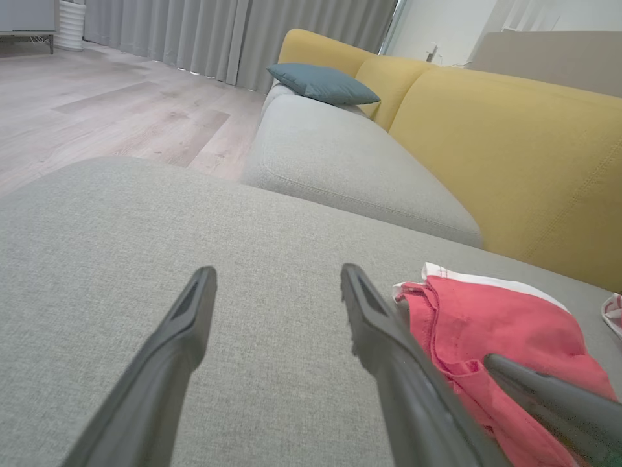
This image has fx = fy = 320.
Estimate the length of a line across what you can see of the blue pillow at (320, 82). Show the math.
True span ≈ 65.2 cm
Edges: (268, 67), (379, 100)
Span in the image = √((379 − 268)² + (100 − 67)²) = 116 px
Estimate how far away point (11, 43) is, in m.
2.367
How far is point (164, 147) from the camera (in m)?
1.470
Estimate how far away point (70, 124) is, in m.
1.390
